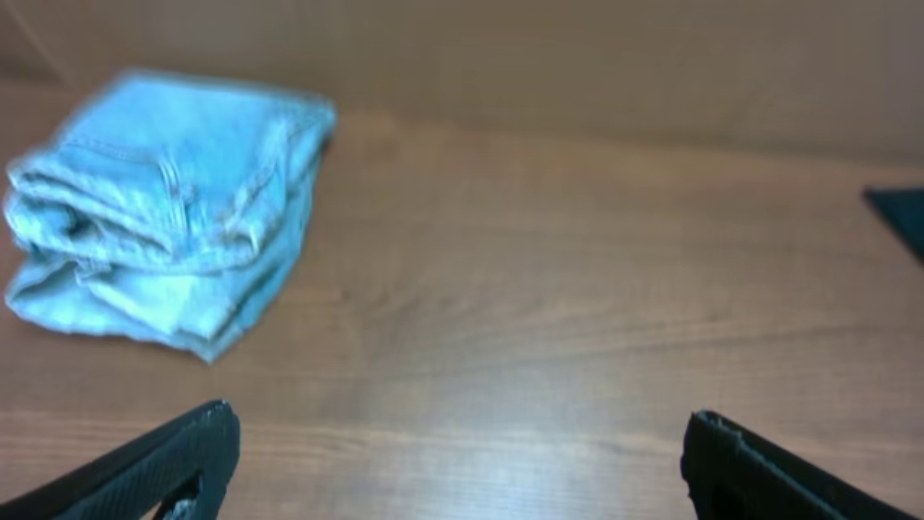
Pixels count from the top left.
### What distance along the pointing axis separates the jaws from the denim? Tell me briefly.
Roughly 318 millimeters ahead of the tips.

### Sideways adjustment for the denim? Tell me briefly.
270 millimeters left.

